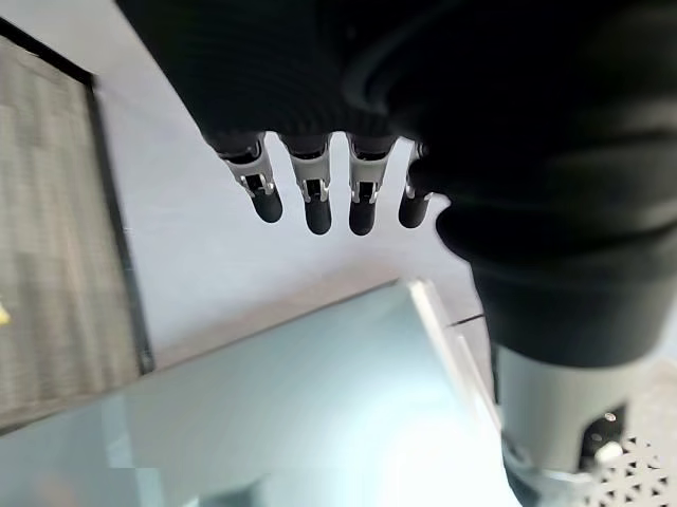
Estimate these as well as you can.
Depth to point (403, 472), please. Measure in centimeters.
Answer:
approx. 13.5cm
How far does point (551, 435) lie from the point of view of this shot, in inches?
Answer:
approx. 2.9in
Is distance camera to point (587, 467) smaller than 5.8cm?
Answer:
no
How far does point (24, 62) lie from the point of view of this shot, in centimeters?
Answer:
approx. 82.9cm
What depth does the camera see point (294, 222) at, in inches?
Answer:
approx. 26.6in
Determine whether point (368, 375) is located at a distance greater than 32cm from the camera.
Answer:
no
